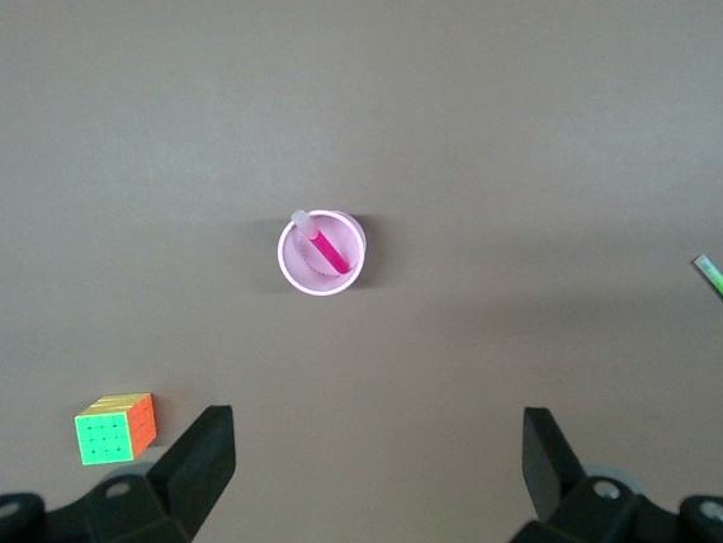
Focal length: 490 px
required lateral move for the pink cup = left
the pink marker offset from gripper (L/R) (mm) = left 98
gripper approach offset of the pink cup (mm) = 425
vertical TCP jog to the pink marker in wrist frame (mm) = up 63
